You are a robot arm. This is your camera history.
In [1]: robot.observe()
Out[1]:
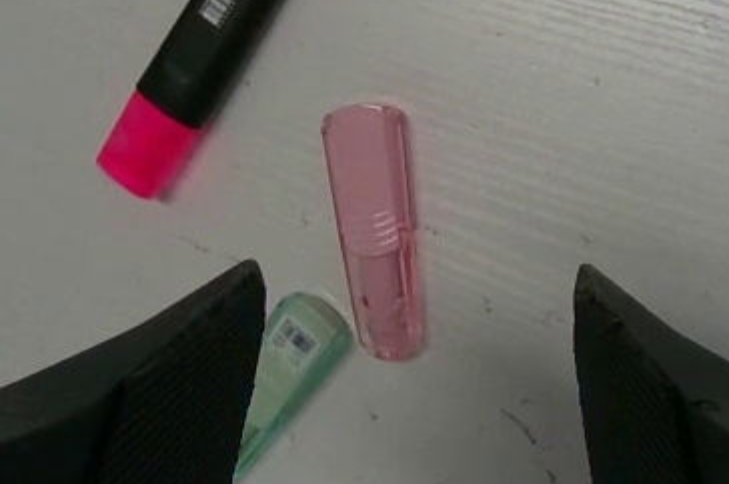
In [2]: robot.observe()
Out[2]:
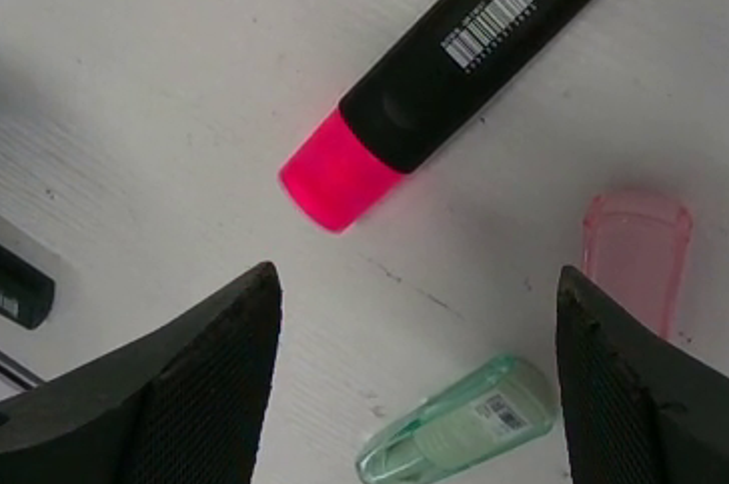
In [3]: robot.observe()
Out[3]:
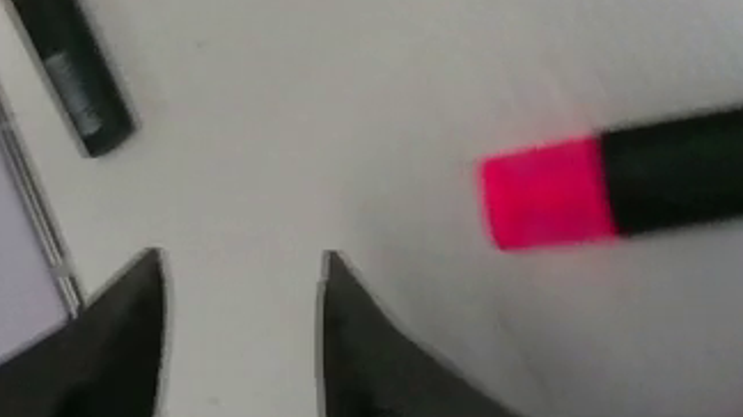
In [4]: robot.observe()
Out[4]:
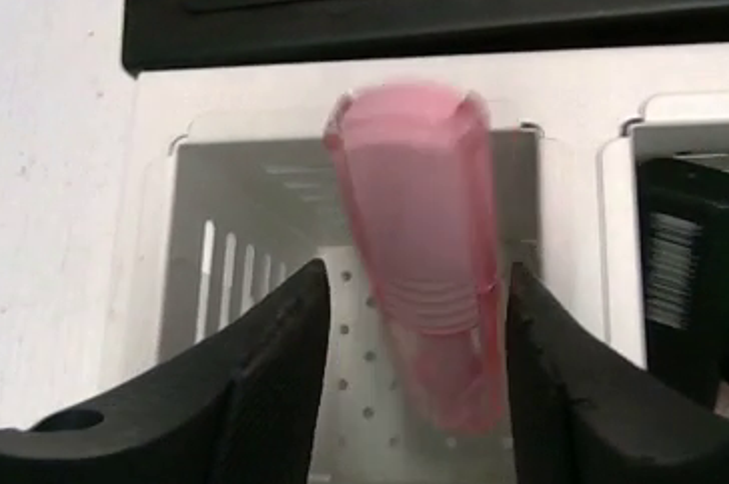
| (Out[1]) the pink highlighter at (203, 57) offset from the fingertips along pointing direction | 12 centimetres |
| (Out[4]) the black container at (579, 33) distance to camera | 16 centimetres |
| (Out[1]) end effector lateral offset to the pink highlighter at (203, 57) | left: 8 centimetres |
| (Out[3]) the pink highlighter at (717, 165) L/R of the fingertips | right |
